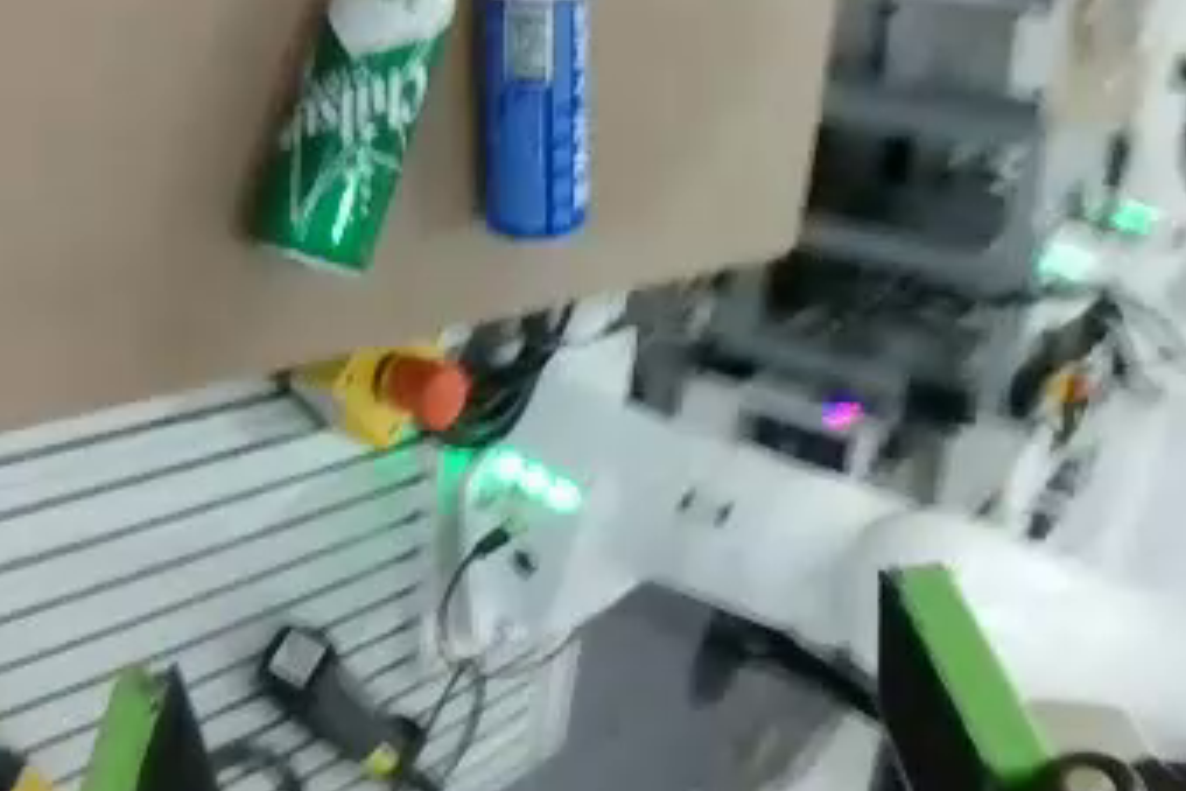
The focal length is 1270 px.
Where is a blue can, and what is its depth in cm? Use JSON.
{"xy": [530, 8], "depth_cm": 59.4}
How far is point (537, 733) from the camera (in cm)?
109.1
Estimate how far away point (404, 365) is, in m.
0.717
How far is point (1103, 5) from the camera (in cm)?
243.1
